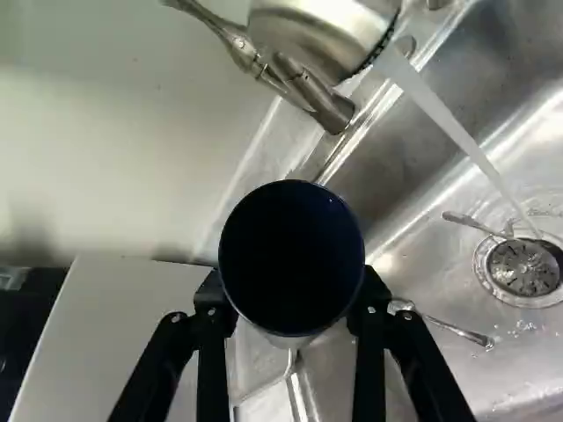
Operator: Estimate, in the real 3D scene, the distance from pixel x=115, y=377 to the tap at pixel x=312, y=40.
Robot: 497 millimeters
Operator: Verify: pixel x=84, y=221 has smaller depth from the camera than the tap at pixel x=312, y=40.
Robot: No
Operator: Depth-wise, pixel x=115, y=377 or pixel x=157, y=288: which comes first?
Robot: Pixel x=115, y=377
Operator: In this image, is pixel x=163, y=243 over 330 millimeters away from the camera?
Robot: Yes
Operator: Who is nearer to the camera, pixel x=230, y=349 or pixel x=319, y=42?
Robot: Pixel x=319, y=42
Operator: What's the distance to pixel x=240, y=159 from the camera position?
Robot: 450 millimeters
